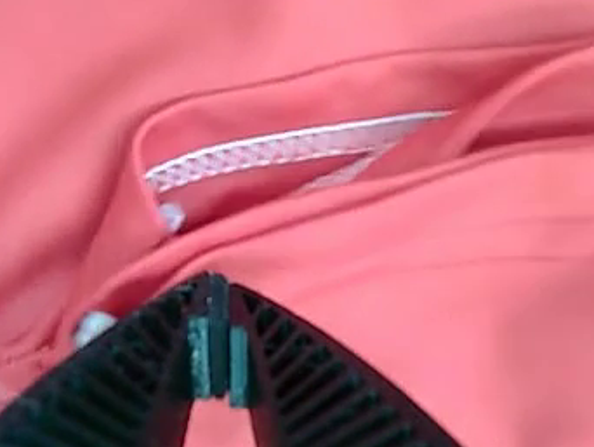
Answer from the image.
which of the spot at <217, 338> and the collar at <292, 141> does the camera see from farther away The collar at <292, 141>
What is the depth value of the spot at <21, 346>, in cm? 15.3cm
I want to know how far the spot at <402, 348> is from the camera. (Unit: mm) 161mm
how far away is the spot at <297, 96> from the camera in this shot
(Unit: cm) 13.9cm
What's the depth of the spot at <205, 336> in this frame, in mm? 118mm
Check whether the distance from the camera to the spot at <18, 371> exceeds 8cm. Yes
